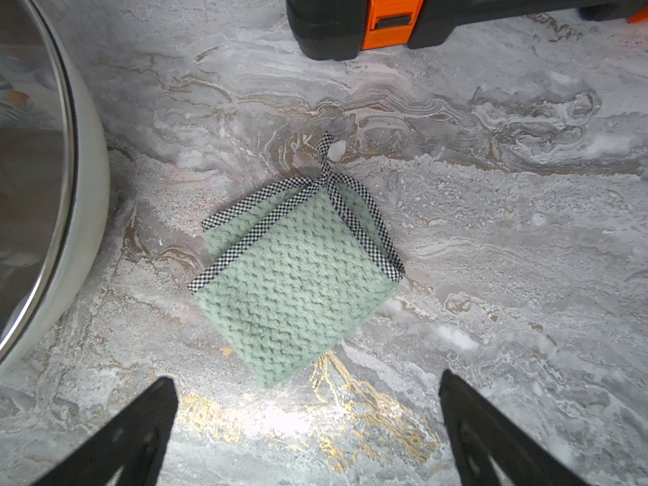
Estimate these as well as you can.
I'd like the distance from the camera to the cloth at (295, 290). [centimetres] 21.7
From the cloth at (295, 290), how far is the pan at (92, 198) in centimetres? 15.5
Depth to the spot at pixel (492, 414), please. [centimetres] 7.9
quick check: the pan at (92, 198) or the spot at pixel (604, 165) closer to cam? pan at (92, 198)
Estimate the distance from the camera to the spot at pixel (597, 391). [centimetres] 22.8
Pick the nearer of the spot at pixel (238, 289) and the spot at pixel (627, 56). spot at pixel (238, 289)
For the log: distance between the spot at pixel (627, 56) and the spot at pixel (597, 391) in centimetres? 26.1
